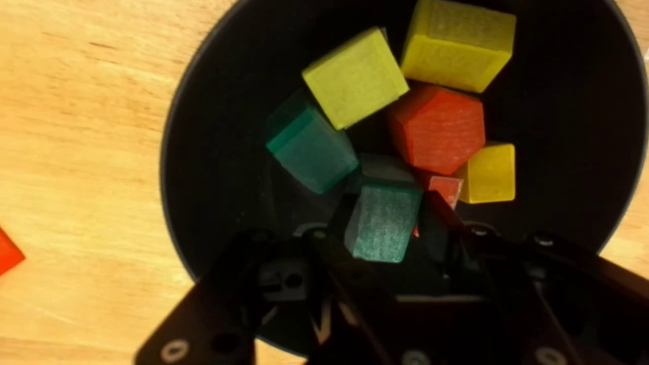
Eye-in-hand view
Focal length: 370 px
depth reading for the green block seen at column 310, row 147 - 15.0 cm
real length of the green block seen at column 310, row 147 - 4.2 cm
the red block seen at column 436, row 114 measured width - 4.2 cm
the small yellow block seen at column 355, row 80 camera depth - 14.3 cm
the small yellow block seen at column 355, row 80 width across - 3.3 cm
the green block seen at column 310, row 147 grasp width - 2.5 cm
